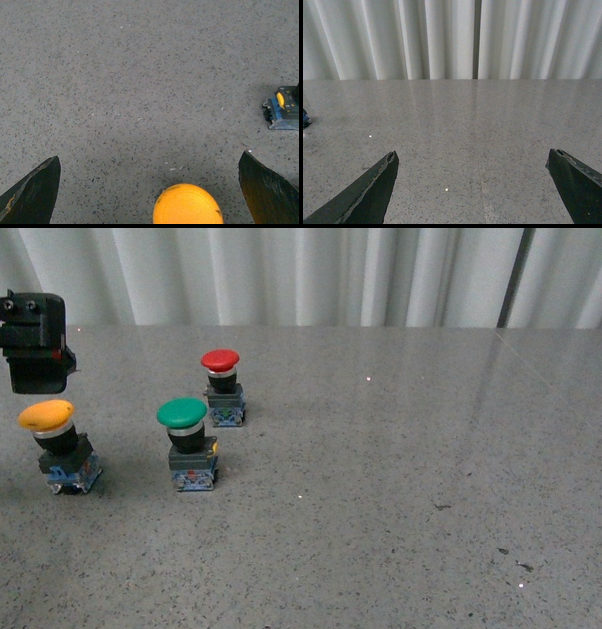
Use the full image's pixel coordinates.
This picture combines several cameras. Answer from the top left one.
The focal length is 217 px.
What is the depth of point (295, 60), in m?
0.254
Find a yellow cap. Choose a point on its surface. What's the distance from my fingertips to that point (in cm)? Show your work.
Where the fingertips would meet: at (147, 155), depth ≈ 10.2 cm
Yellow cap: at (188, 214), depth ≈ 11.6 cm
Ahead = object depth - fingertip depth = 11.6 - 10.2 = 1.4 cm
Right of the fingertips ≈ 2.4 cm
Down from the fingertips ≈ 3.5 cm
Straight-line distance = sqrt(ahead^2 + right^2 + down^2) = sqrt(1.4^2 + 2.4^2 + 3.5^2) = 4.5 cm
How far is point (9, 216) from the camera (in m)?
0.064
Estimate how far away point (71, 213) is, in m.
0.188
